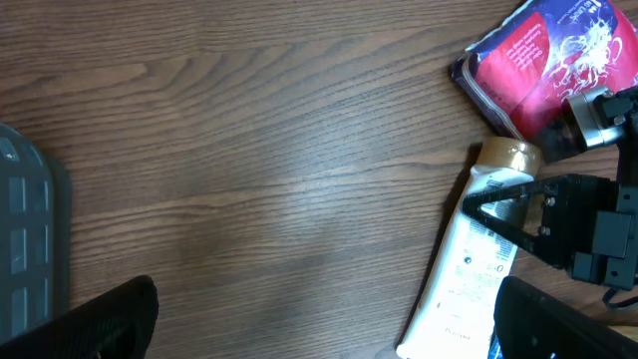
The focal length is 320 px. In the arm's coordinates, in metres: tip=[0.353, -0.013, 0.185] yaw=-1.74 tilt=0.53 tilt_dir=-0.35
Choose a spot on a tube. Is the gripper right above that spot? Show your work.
Tube: at (451, 328)
Where the gripper would land: (295, 233)
Gap right in the image ≈ 0.135 m
Gap up in the image ≈ -0.080 m
Image right, in the arm's axes = (cos(yaw), sin(yaw)) = (cos(-1.74), sin(-1.74)) = (-0.168, -0.986)
Image up, in the arm's axes = (-sin(yaw), cos(yaw)) = (0.986, -0.168)
Move = gap right × image right + gap up × image up = 0.135 × (-0.168, -0.986) + (-0.080) × (0.986, -0.168) = (-0.102, -0.120) m
Goal = tip + move = (0.353, -0.013) + (-0.102, -0.120) = (0.251, -0.133) m
Distance to move = √((-0.102)² + (-0.120)²) = 0.157 m
Lined up (within 0.02 m)? 0.157 ≥ 0.02, so no
